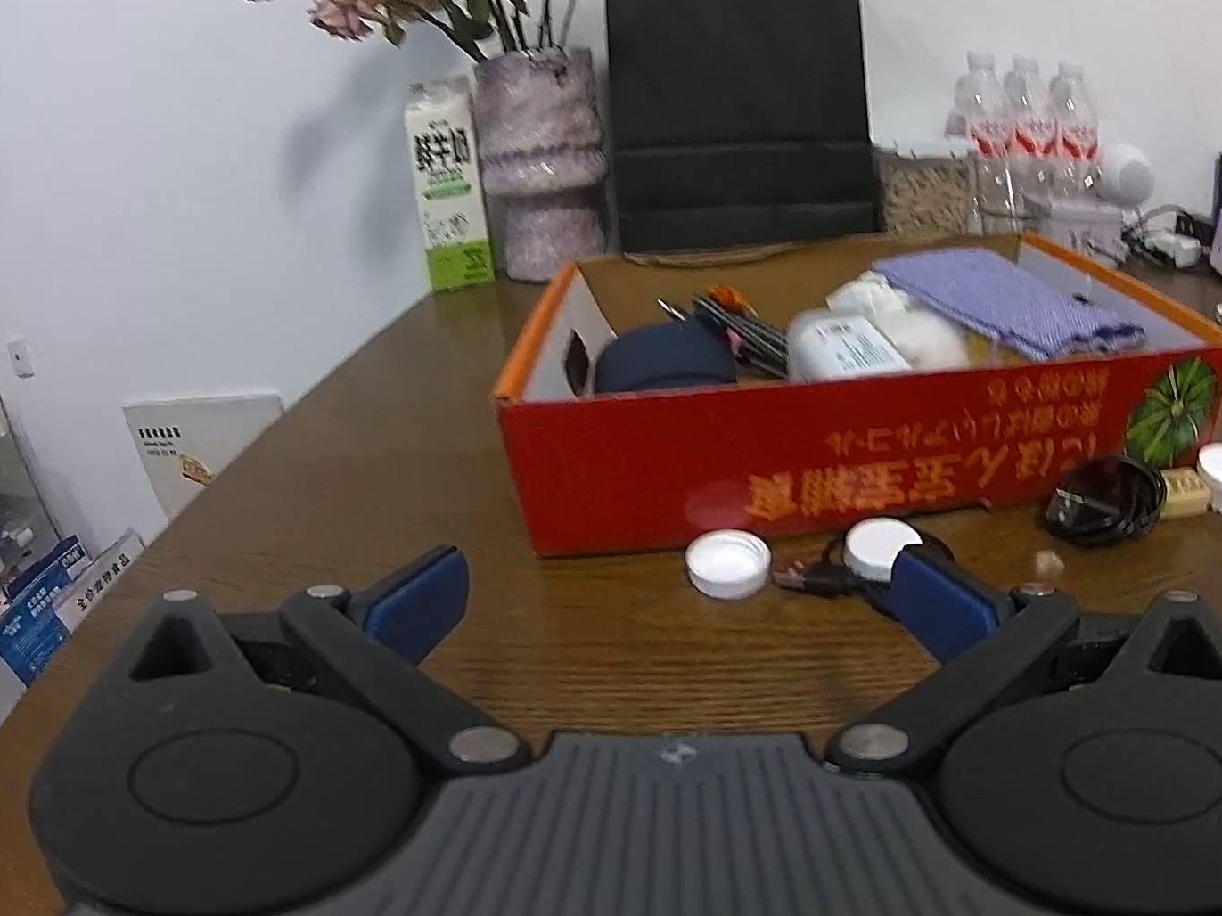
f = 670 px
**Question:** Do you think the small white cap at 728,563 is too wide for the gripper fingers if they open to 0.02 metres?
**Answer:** yep

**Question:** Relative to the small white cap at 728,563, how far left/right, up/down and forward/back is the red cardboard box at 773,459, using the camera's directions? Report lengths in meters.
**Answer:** right by 0.016 metres; up by 0.039 metres; forward by 0.001 metres

